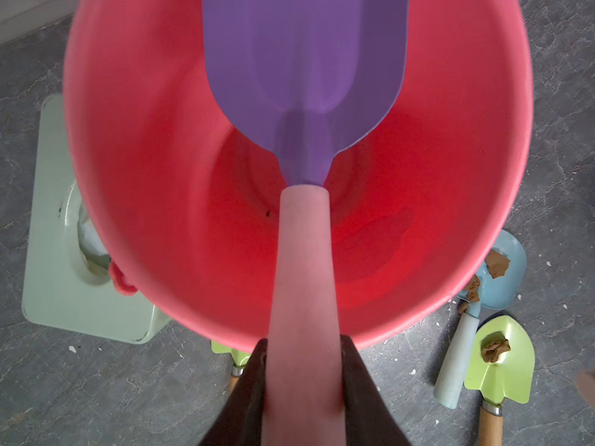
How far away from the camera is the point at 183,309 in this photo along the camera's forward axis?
12.0 cm

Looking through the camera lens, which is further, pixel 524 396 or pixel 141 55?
pixel 524 396

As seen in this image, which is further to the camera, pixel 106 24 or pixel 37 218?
pixel 37 218

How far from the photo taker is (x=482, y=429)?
0.988 ft

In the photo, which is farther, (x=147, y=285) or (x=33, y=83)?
(x=33, y=83)

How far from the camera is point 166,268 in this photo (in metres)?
0.129

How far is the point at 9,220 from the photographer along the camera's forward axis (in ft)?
0.988

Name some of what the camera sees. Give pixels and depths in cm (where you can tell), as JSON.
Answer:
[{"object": "purple trowel", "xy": [305, 77]}, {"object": "bucket", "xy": [469, 193], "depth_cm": 12.6}]

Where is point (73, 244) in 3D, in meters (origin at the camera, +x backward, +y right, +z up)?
(-0.203, -0.177, -0.016)

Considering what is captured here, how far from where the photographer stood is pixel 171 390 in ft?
1.069

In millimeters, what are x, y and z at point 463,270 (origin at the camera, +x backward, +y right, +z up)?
(-115, 77, -20)

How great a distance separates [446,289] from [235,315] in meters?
0.103

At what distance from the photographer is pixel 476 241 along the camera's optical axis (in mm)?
115

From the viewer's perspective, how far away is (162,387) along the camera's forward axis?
326mm

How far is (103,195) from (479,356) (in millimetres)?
403

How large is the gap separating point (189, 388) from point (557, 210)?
0.490 metres

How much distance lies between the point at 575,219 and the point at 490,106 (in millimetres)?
294

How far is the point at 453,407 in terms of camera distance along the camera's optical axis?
29.0cm
